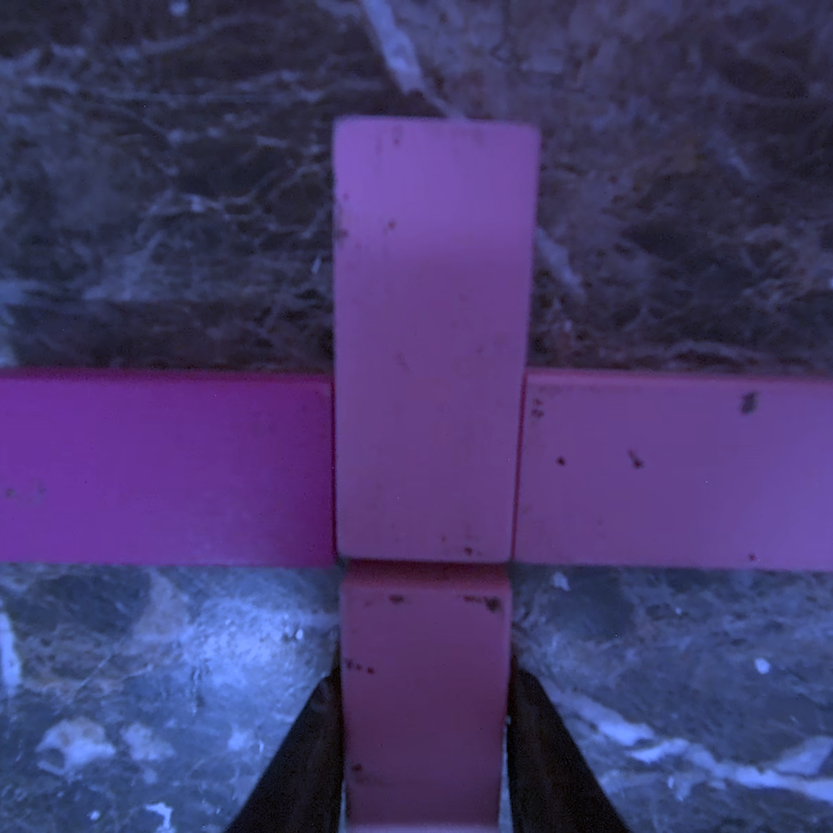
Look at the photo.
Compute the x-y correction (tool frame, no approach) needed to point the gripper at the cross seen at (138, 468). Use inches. 1.8 to the left / 2.0 up
